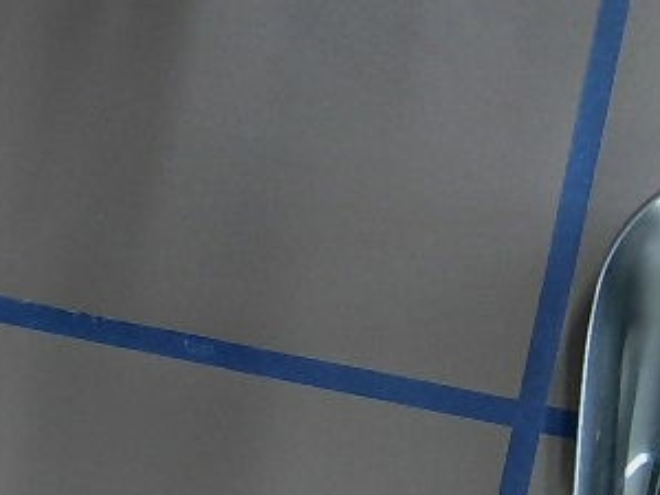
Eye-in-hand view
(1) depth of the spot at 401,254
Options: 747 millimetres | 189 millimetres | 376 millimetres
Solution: 376 millimetres
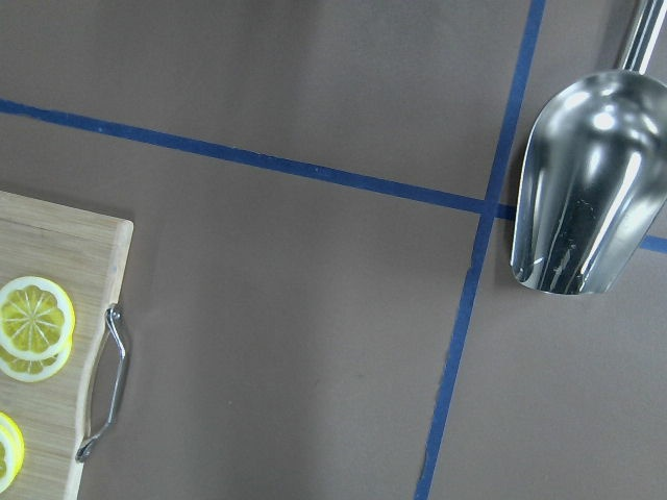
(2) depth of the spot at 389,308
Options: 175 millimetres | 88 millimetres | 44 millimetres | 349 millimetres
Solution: 349 millimetres
